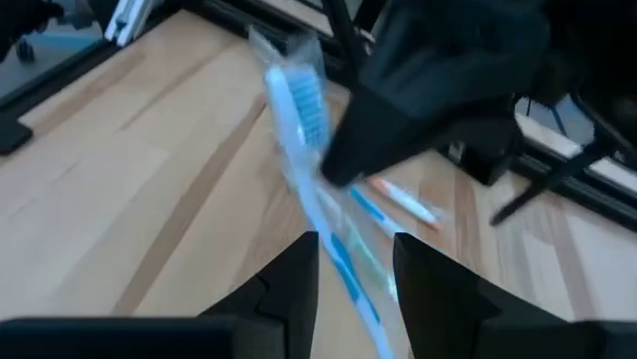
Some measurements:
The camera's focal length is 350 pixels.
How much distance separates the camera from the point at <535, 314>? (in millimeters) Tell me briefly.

The distance between the lens and the point at <535, 314> is 59 mm.

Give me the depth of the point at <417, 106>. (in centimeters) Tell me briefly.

The point at <417, 106> lies at roughly 11.9 cm from the camera.

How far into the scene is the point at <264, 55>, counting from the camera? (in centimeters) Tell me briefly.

The point at <264, 55> sits 42.0 cm from the camera.

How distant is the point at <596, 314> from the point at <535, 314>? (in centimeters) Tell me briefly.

The Euclidean distance from the point at <535, 314> to the point at <596, 314> measures 38.9 cm.

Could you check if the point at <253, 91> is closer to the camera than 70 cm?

yes

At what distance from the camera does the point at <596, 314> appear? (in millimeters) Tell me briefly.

The z-distance from the camera to the point at <596, 314> is 344 mm.

